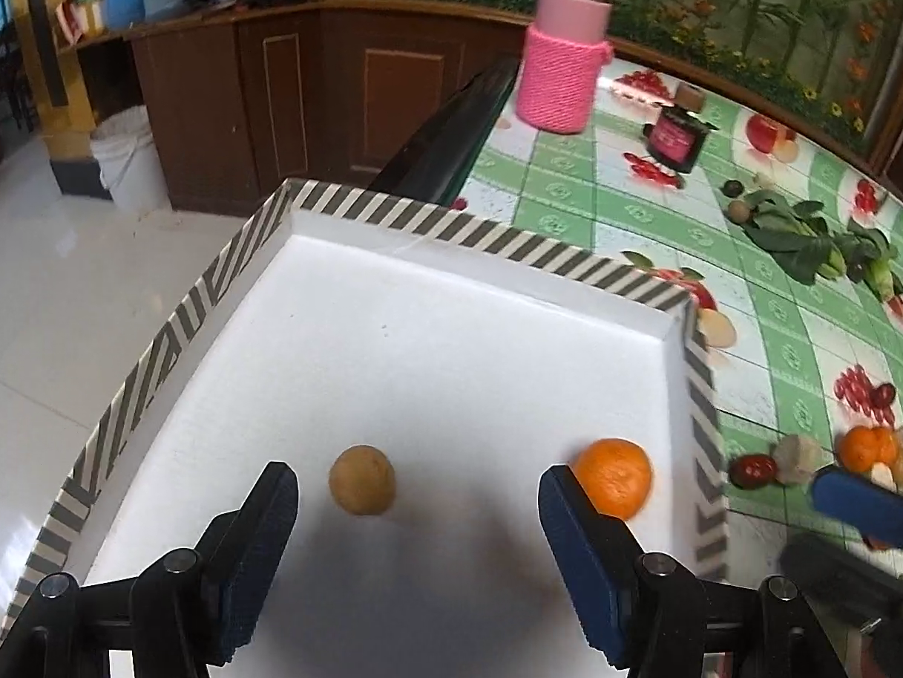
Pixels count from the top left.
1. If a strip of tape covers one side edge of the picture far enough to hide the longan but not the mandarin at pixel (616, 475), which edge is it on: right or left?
Left
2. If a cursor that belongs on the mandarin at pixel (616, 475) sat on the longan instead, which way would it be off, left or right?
Left
